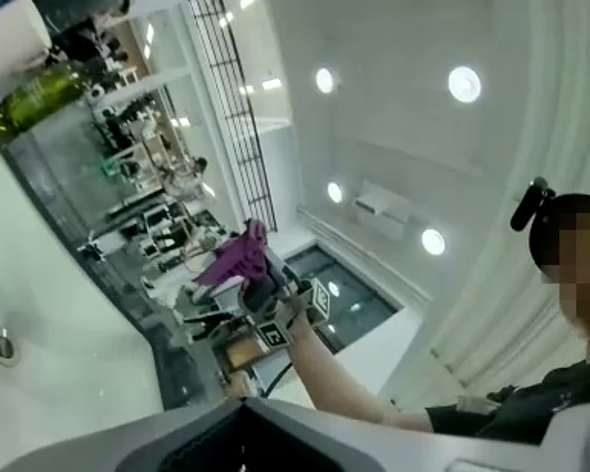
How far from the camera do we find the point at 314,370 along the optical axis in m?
0.40

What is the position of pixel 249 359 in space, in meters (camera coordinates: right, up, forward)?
(-0.943, -2.721, 4.555)

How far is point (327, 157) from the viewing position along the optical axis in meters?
6.35

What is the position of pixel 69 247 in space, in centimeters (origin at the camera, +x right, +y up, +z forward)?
(-31.6, -0.1, 23.5)

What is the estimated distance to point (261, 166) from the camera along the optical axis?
6.27 metres

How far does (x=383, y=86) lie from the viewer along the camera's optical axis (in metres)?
4.27

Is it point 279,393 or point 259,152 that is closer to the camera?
point 279,393

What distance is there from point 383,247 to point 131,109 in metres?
6.13

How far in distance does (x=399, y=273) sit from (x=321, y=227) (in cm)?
265.4

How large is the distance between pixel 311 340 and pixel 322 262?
256.15 inches

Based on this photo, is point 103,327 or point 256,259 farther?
point 256,259

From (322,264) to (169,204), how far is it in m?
6.60

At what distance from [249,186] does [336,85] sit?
3.27 metres

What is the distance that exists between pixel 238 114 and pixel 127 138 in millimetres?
2822

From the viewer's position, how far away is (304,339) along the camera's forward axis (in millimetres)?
412

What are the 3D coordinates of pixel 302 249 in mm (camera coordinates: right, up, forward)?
(239, -392, 7190)

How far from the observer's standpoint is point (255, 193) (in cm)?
656.5

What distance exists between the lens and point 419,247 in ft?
16.82

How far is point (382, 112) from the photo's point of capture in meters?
4.60

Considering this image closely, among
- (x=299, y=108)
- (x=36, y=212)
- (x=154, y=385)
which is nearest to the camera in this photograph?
(x=36, y=212)

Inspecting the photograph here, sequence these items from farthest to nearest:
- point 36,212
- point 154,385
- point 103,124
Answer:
point 103,124 → point 154,385 → point 36,212

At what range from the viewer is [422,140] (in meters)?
4.25

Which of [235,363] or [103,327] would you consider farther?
[235,363]
